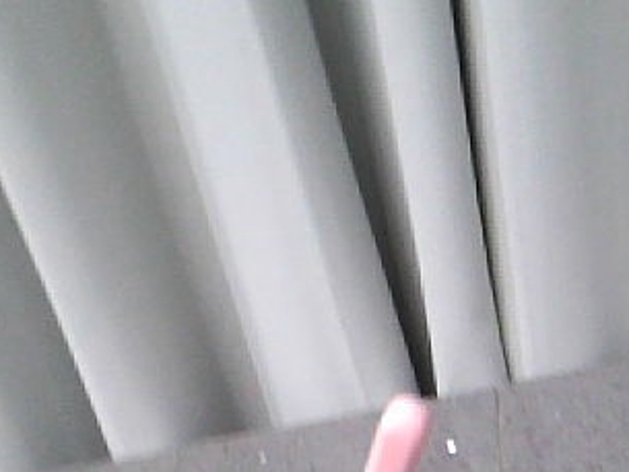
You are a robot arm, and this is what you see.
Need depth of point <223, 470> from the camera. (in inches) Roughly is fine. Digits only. 22
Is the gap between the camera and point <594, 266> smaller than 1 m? Yes
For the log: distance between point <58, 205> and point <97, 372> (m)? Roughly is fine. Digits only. 0.10
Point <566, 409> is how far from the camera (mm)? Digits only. 515
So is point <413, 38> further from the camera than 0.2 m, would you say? Yes
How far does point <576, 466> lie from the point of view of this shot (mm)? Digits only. 469
